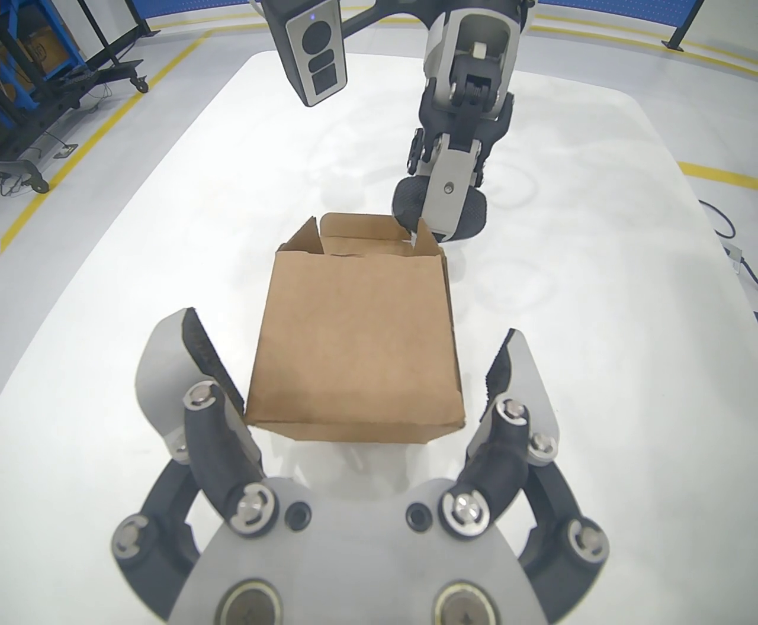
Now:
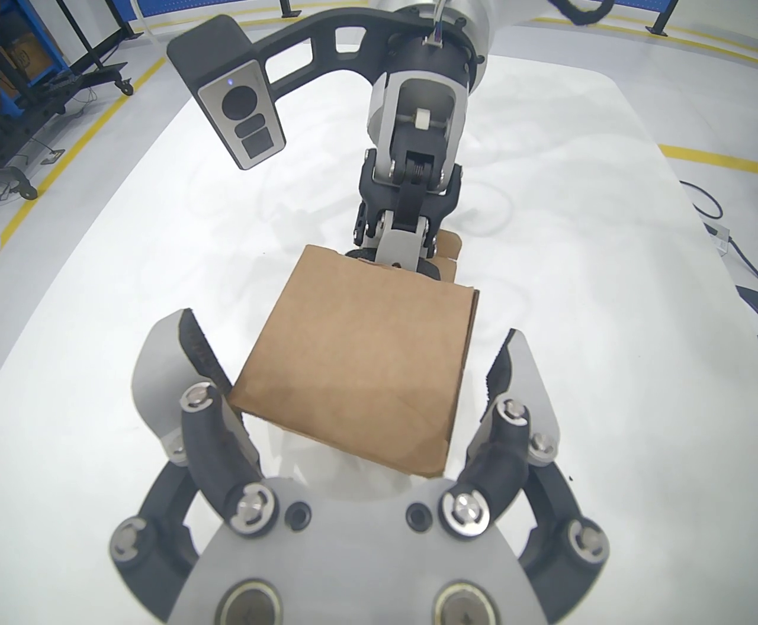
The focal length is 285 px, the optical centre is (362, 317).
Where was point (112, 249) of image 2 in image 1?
[124, 260]
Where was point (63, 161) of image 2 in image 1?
[76, 156]
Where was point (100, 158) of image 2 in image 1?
[113, 154]
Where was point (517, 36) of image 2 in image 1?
[532, 47]
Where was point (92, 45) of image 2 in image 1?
[109, 41]
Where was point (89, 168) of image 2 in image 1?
[101, 164]
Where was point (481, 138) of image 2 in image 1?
[503, 157]
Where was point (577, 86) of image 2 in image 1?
[600, 106]
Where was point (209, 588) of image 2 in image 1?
on the gripper
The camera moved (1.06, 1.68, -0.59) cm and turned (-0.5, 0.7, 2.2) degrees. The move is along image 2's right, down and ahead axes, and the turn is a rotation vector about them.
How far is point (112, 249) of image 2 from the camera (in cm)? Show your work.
Same point in image 1: (124, 260)
Lens distortion: too large to triangulate
Estimated depth: about 24.3 cm
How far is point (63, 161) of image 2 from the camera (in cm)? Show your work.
Same point in image 1: (76, 156)
Lens distortion: too large to triangulate
Estimated depth: about 142.7 cm
